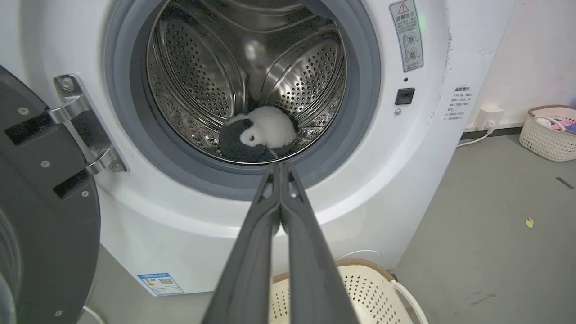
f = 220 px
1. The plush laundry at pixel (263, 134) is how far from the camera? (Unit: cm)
Roughly 53.9 cm.
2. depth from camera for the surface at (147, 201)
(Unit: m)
Roughly 0.360 m.
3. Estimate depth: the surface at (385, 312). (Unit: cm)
Roughly 43.2 cm.
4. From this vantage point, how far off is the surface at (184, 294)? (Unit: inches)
Roughly 21.6 in.
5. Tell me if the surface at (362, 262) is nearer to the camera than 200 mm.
No.
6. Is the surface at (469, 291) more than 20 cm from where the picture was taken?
Yes.
